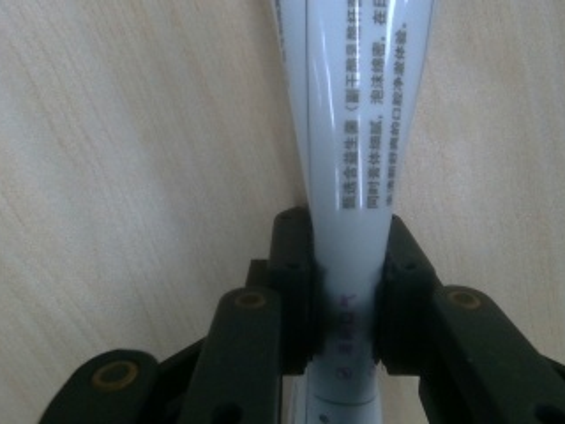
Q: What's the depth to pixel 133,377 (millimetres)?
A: 56 millimetres from the camera.
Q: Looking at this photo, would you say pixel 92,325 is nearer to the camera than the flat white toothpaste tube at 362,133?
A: no
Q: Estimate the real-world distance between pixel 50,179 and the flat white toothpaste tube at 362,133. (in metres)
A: Approximately 0.091 metres.
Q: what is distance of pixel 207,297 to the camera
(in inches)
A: The depth is 4.9 inches.
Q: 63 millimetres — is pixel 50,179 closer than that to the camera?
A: no
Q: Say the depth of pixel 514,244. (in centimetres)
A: Looks like 11.8 centimetres.
